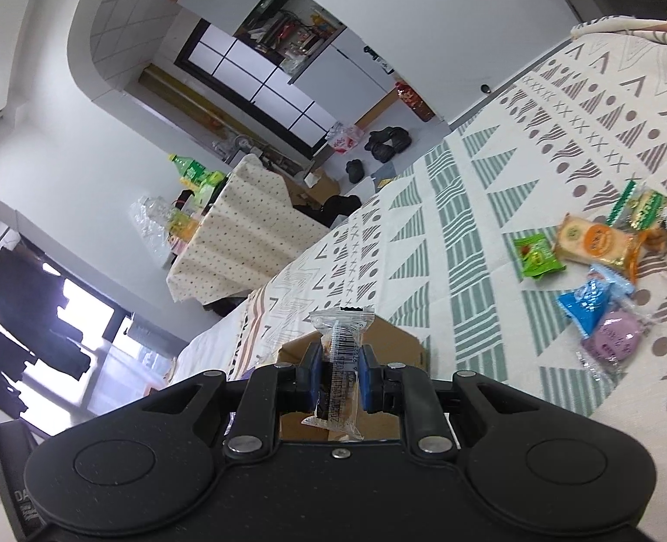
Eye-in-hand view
Can you tell how far the orange-labelled biscuit pack at (593, 241) is from the camera in millimeters?
200

Can you tell how far the green sachet at (536, 256) is from the camera in millimeters?
244

Can you tell how far point (161, 305) is from the camera in millimeters?
1616

Can you tell how far the barcode at (339, 360) is from the camera in millimeters?
126

Can you tell how far the blue wrapper at (590, 306) is from the camera in millimeters?
177

Can you tell how far the box at (402, 347) is from the camera in millimeters?
283

Verify: point (327, 106) has smaller depth from the camera than point (502, 45).
no

What is the distance between the camera and point (96, 253) in millimeters?
1439

